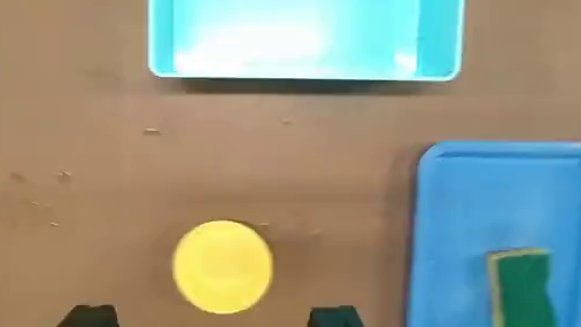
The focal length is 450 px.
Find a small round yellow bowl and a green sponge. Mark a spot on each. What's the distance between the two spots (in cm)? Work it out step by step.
Small round yellow bowl: pixel (222, 261), depth ≈ 55.1 cm
Green sponge: pixel (523, 310), depth ≈ 56.0 cm
Offset in the image plane ≈ 38.8 cm
Depth offset = 56.0 − 55.1 = 0.9 cm
Total distance = √(offset in the image plane² + depth offset²) = √(38.8² + 0.9²) = 38.8 cm
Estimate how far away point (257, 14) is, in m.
0.549
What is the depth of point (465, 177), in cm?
57.1
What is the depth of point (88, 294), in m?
0.601
